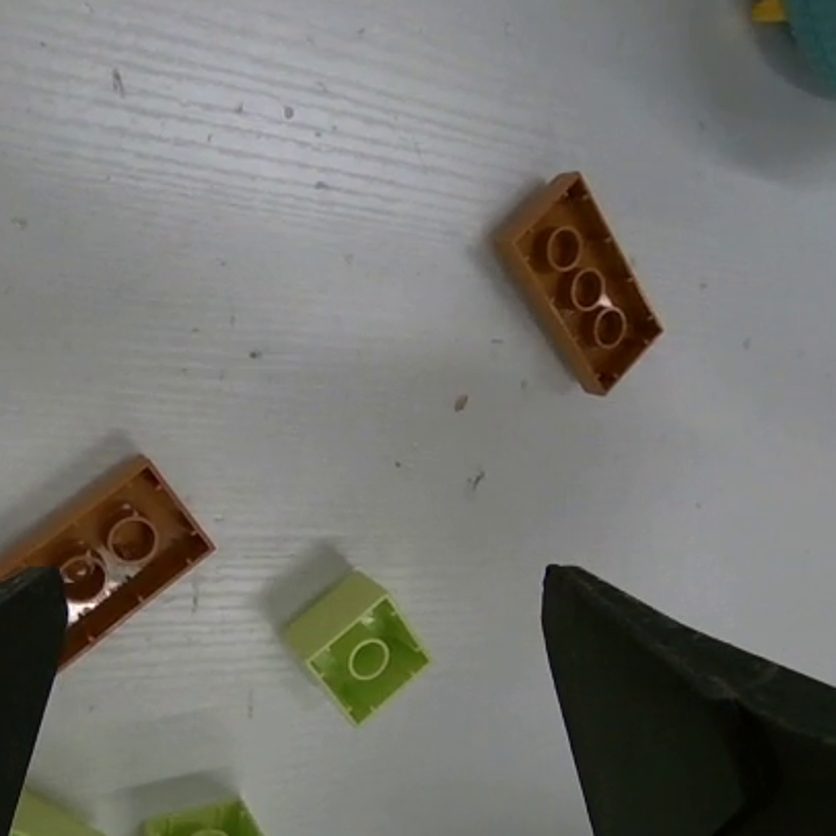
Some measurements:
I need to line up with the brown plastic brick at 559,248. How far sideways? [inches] 3 inches right, more or less.
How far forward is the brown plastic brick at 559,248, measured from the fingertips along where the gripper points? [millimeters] Roughly 133 millimeters ahead of the tips.
